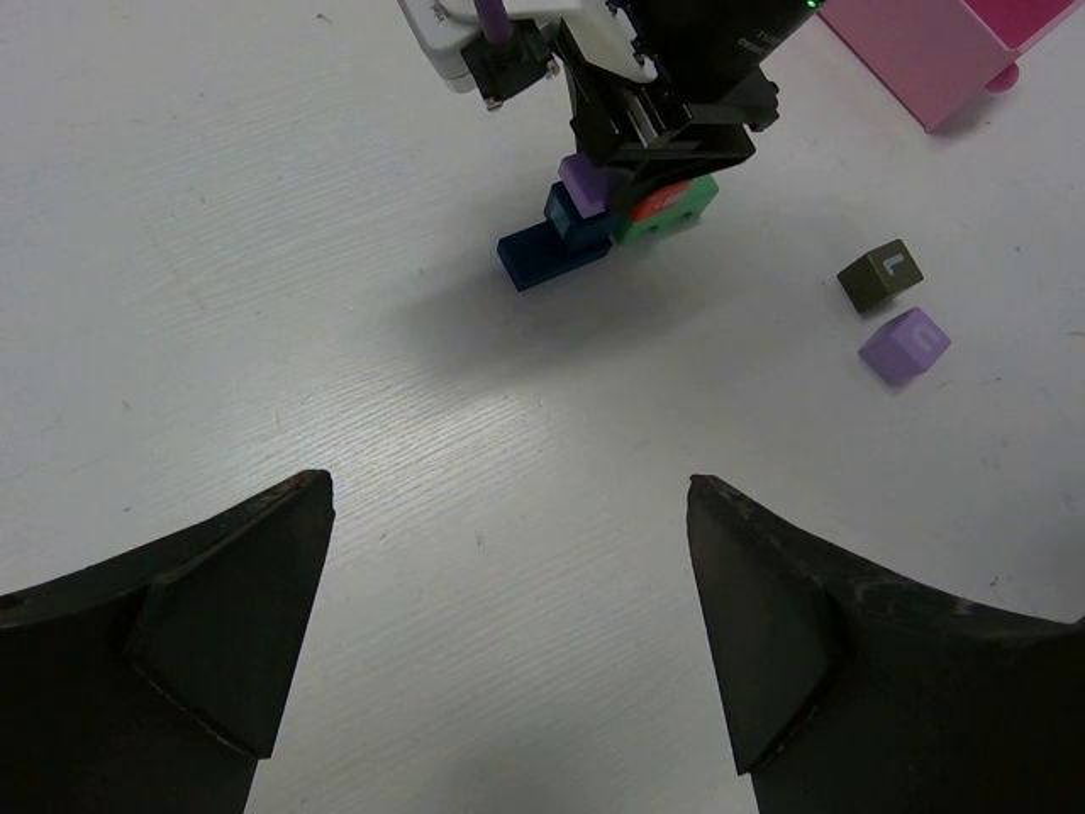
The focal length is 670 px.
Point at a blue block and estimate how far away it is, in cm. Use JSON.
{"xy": [536, 255], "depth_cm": 37.3}
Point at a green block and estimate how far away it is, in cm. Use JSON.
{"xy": [702, 194], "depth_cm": 38.0}
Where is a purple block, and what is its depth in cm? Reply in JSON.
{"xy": [909, 343], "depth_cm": 37.9}
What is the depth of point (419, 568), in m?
0.336
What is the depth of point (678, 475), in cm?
37.0
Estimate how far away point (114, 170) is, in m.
0.360
